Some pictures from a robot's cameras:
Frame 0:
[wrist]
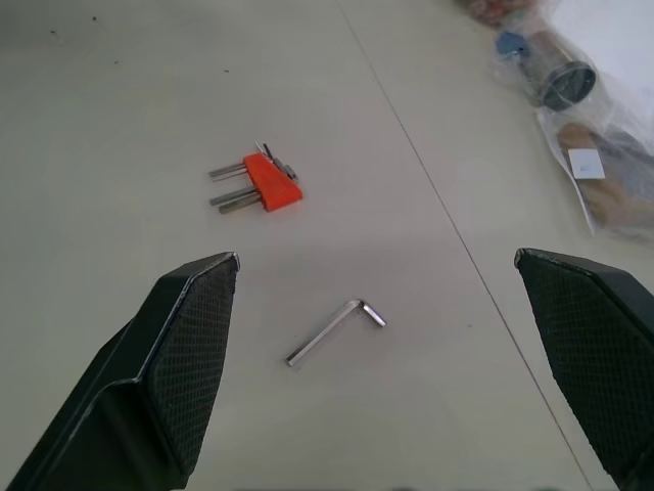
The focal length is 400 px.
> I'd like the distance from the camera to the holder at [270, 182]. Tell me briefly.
I'd say 30.2 centimetres.
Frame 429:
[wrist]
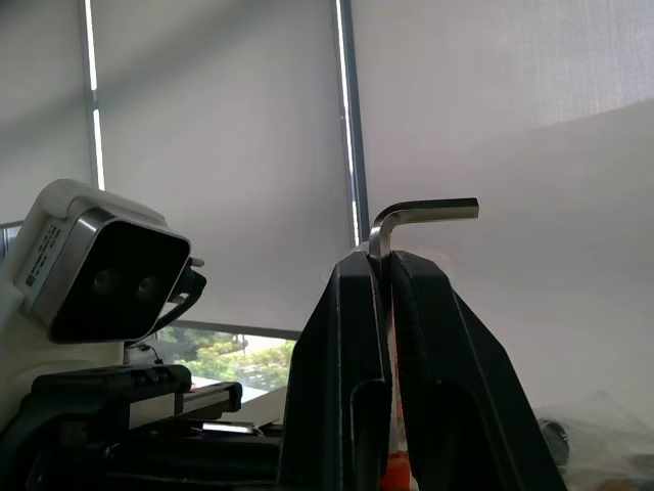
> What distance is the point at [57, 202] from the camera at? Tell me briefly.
Its depth is about 11.5 centimetres.
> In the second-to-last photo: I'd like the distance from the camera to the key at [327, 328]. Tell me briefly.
26.5 centimetres.
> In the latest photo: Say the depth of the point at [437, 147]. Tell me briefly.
Approximately 65.3 centimetres.
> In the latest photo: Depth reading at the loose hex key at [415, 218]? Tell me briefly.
10.2 centimetres or so.
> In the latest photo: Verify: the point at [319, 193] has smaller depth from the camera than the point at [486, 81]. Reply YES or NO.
NO
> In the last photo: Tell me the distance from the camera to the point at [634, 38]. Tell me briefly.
That's 49.5 centimetres.
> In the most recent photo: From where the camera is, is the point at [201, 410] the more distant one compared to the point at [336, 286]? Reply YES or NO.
YES
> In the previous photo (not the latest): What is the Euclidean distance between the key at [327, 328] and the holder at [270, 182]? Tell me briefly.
That's roughly 11.7 centimetres.
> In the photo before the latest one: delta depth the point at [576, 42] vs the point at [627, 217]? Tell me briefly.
Approximately 7.4 centimetres.
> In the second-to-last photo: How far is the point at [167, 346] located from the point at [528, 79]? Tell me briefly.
roughly 56.1 centimetres
